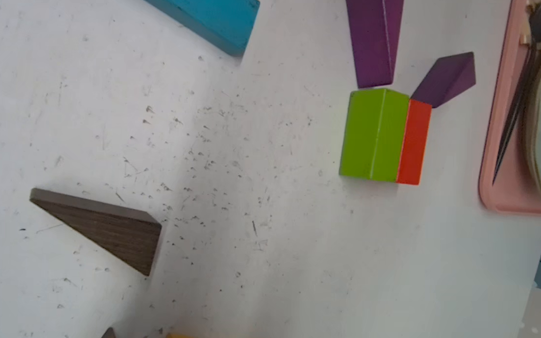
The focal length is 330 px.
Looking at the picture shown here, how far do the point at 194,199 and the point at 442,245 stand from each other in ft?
0.951

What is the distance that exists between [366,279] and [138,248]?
0.221 meters

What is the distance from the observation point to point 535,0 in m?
0.404

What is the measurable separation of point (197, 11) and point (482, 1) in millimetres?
316

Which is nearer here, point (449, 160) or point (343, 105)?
point (343, 105)

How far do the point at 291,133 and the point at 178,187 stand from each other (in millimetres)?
90

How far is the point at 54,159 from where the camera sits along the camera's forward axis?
0.150 meters

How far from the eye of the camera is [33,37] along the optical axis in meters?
0.141

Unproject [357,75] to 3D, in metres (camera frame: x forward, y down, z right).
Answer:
(0.269, -0.066, 0.064)

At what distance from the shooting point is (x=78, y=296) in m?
0.163

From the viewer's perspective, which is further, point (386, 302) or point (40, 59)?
point (386, 302)

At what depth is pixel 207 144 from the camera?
201 mm

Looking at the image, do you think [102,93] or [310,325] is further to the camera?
[310,325]

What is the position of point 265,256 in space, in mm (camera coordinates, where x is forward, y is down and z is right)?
(236, 59, -5)

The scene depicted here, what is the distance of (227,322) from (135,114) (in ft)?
0.471

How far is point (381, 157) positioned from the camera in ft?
0.829

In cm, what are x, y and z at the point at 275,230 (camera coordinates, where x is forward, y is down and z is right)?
(24.0, 4.1, 0.2)

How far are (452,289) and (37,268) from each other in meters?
0.410

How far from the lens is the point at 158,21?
0.578 feet

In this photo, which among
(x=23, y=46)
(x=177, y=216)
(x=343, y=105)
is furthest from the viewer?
(x=343, y=105)

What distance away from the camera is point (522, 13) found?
397mm

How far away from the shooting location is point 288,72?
0.762 feet

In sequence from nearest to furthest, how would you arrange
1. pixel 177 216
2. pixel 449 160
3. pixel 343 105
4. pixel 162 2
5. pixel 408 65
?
pixel 162 2 → pixel 177 216 → pixel 343 105 → pixel 408 65 → pixel 449 160
